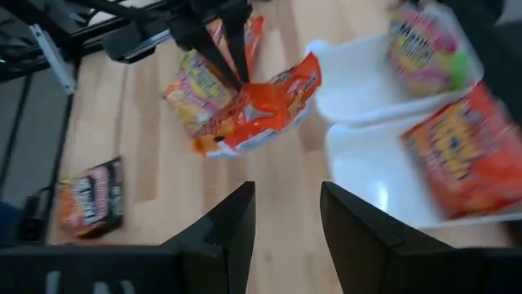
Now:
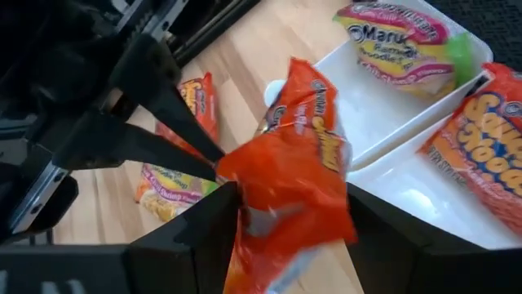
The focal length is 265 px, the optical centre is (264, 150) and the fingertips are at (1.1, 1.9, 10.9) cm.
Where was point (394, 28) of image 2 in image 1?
[423, 33]
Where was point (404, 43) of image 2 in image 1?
[425, 47]
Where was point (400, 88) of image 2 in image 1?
[408, 81]
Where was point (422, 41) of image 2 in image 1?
[439, 49]
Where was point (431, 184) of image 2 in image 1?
[398, 162]
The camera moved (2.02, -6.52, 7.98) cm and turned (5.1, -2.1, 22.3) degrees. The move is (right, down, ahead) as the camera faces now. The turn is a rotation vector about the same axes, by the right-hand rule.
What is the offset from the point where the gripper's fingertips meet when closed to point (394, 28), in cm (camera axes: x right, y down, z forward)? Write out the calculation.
Match in image 1: (423, 33)
Lens distortion: small, but there's too little parallax to triangulate reliably
Depth by eye ≈ 24.3 cm
Right of the camera ≈ 12.1 cm
Down from the camera ≈ -11.3 cm
From the fingertips = (right, down, depth) − fingertips = (12.1, -11.3, 24.3) − (1.1, 1.9, 10.9) = (11.0, -13.2, 13.4) cm
Between the fingers? no
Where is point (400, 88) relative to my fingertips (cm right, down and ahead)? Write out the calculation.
Match in image 1: (408, 81)
Lens distortion: small
Corrected for the turn = (408, 81) rotated by (-5.1, 2.1, -22.3) degrees = (384, 54)
Shift in y = 54 − 88 = -34 px
Pixels from centre = 54 − 150 = -96 px
Depth = (focal length × move down − pixels from centre × move ahead) ÷ shift = (265 × (-6.52) − (-96) × 7.98) ÷ (-34) = (-1727.8 − (-766.08)) ÷ (-34) = -961.72 ÷ (-34) = 28.3 cm
Right of the camera = (x − centre x) × depth ÷ focal length = (400 − 264) × 28.3 ÷ 265 = 14.5 cm
Down from the camera = (y − centre y) × depth ÷ focal length = (88 − 150) × 28.3 ÷ 265 = -6.6 cm
From the fingertips = (right, down, depth) − fingertips = (14.5, -6.6, 28.3) − (1.1, 1.9, 10.9) = (13.4, -8.5, 17.4) cm
Between the fingers? no
